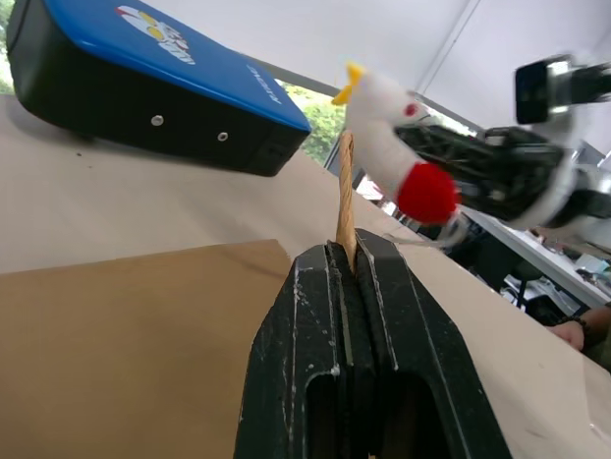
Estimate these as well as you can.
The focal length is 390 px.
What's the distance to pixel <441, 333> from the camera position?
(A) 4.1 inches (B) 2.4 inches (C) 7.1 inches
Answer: (B)
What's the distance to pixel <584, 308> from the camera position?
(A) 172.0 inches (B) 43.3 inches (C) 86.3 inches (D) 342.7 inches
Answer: (B)
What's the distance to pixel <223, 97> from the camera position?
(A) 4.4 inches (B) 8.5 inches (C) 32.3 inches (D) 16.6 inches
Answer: (D)
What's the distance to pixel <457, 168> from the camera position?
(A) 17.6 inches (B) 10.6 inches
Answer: (B)
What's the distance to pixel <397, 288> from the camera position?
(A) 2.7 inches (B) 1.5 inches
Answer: (A)
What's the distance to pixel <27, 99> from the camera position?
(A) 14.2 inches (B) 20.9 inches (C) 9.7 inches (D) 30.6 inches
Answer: (A)
